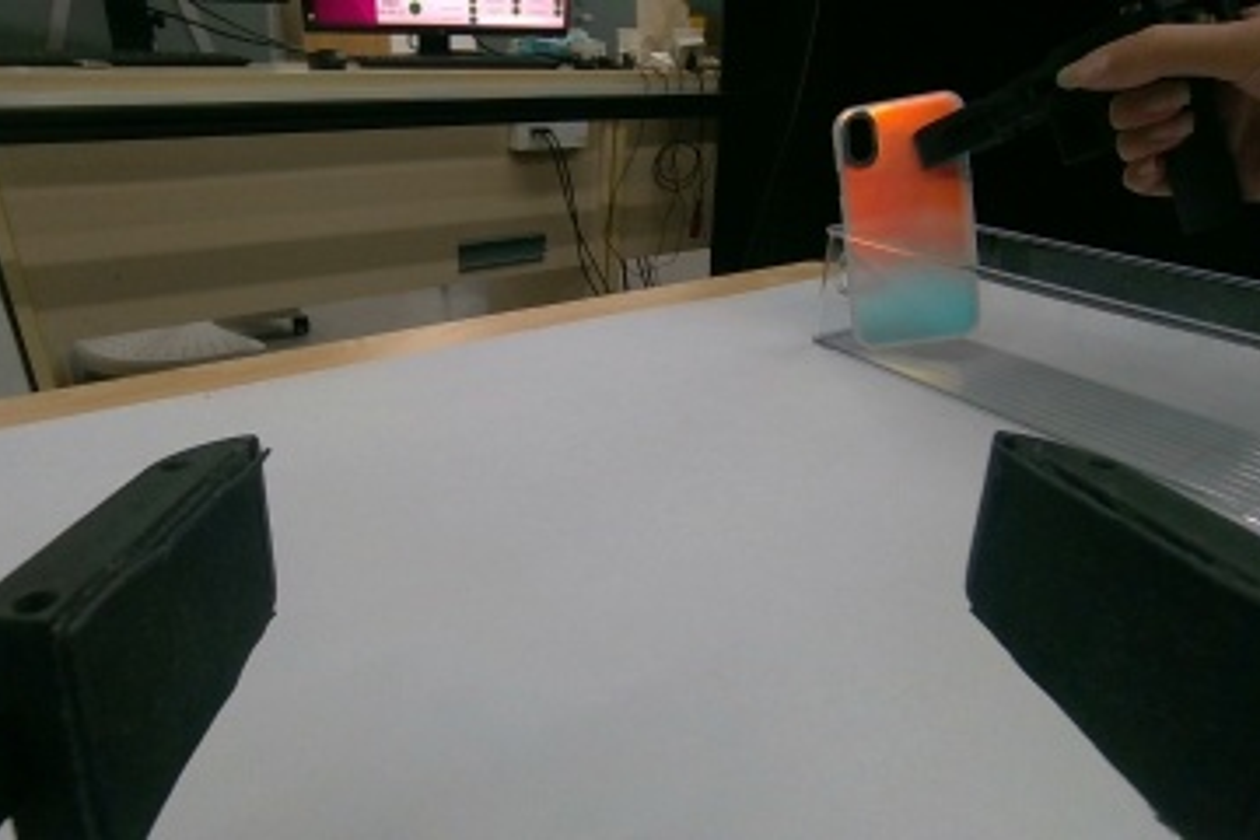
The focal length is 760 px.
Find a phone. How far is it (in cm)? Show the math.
Position in the image: (904, 201)
Endpoints: (897, 99), (918, 339)
Apparent span = sqrt((918 - 897)^2 + (339 - 99)^2) = 241 px
True span ≈ 14.2 cm
Distance from the camera = focal length * true span / apparent span = 760 * 14.2 / 241 = 44.8 cm
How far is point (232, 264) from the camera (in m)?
1.364
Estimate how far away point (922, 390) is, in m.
0.423
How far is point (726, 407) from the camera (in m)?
0.397
